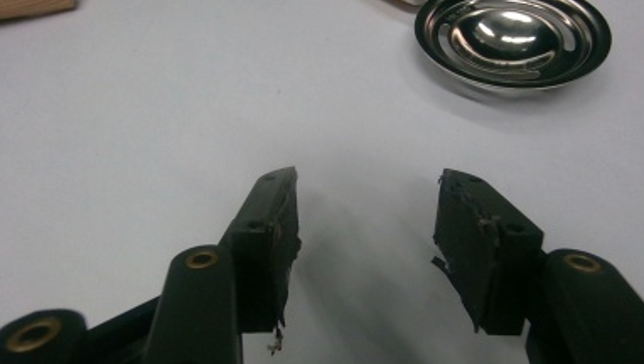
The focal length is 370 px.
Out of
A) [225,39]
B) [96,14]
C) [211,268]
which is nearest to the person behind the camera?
[211,268]

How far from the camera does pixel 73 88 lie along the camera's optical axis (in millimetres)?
169

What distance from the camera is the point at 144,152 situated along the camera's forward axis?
144mm

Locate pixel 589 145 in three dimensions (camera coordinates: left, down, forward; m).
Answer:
(-0.096, -0.013, 0.128)

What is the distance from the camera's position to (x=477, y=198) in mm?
77

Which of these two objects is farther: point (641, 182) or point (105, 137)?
point (105, 137)

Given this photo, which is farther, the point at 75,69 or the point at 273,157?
the point at 75,69

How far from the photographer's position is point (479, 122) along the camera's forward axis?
0.453 ft

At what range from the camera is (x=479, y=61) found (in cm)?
14.4

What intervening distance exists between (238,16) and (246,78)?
0.049 meters

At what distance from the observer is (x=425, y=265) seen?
11.0 cm

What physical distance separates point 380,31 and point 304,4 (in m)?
0.046

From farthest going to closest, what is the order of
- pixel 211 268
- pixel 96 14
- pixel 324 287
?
1. pixel 96 14
2. pixel 324 287
3. pixel 211 268

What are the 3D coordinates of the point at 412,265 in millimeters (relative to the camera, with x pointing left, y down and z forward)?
(-27, 25, 110)

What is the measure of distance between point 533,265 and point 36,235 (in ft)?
0.493

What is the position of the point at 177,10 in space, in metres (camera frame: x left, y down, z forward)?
(0.077, -0.091, 0.196)

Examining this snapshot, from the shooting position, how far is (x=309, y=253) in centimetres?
11.5

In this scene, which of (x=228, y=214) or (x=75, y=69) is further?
(x=75, y=69)

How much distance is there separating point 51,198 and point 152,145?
3.9 cm

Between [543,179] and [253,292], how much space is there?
0.105 metres

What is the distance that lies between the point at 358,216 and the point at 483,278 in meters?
0.055

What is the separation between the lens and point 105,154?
145mm

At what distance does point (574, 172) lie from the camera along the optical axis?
12.3 cm
